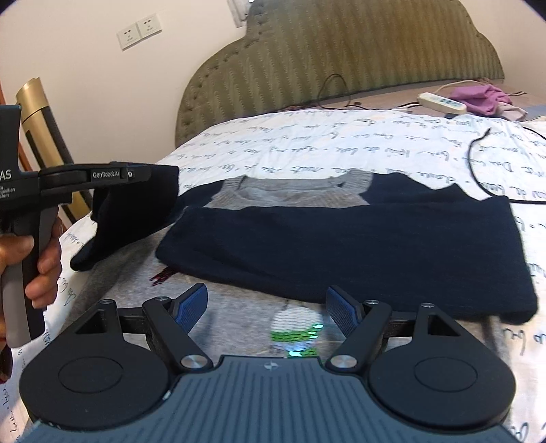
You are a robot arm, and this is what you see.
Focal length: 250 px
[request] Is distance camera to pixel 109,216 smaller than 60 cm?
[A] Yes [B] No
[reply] A
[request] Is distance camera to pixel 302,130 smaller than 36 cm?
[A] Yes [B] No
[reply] B
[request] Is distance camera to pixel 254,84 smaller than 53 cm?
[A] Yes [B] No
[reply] B
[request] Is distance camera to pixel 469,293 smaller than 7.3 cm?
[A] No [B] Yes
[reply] A
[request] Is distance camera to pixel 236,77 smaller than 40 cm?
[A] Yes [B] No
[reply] B
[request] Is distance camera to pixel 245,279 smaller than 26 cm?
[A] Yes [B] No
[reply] A
